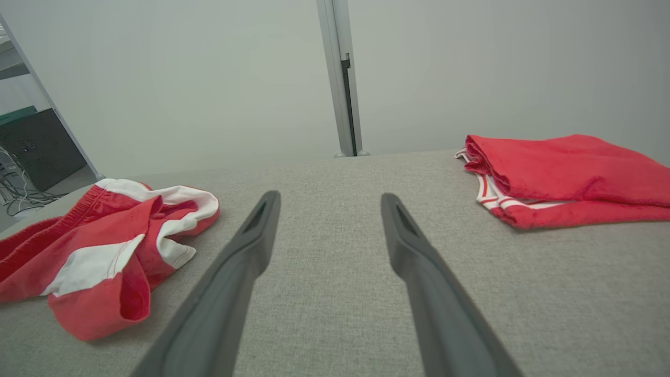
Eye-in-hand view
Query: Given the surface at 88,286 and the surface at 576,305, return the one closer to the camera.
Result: The surface at 576,305.
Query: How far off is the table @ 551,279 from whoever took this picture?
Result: About 0.19 metres.
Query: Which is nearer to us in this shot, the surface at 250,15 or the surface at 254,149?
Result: The surface at 250,15.
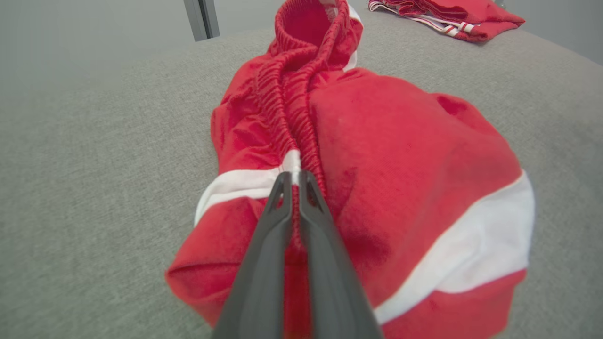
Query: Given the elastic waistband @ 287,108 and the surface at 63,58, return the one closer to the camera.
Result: The elastic waistband @ 287,108.
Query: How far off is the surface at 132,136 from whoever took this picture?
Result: About 0.16 metres.
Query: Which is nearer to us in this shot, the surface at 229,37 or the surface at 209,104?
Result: The surface at 209,104.
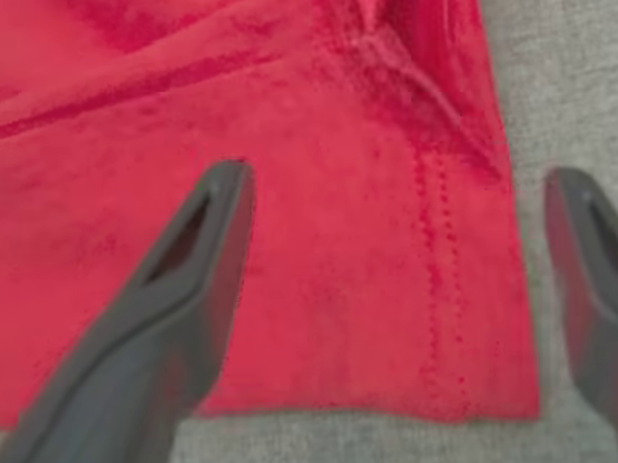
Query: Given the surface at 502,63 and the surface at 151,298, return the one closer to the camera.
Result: The surface at 151,298.
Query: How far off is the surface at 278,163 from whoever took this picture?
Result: About 0.16 metres.
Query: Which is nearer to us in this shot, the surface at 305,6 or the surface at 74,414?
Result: The surface at 74,414.
